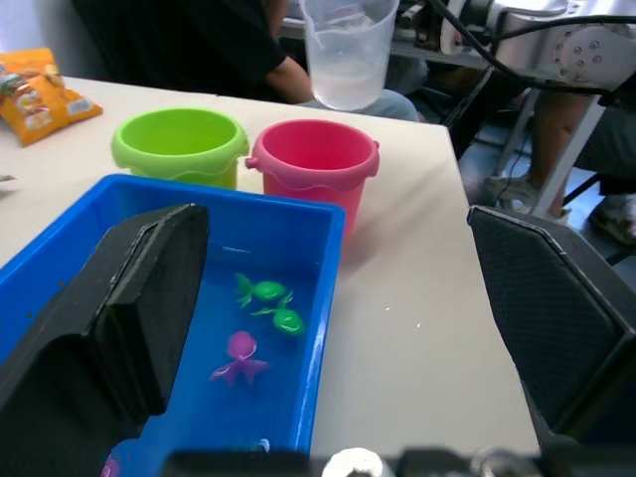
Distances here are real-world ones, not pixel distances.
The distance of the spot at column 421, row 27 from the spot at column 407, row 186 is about 18.4 centimeters.
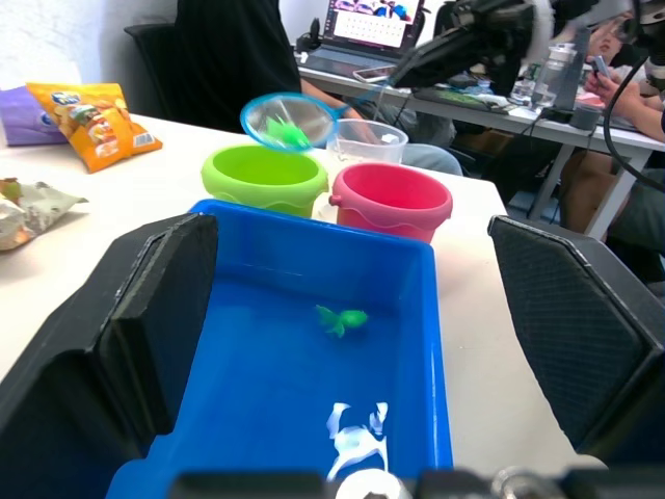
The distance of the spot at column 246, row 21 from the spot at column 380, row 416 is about 89.3 centimeters.
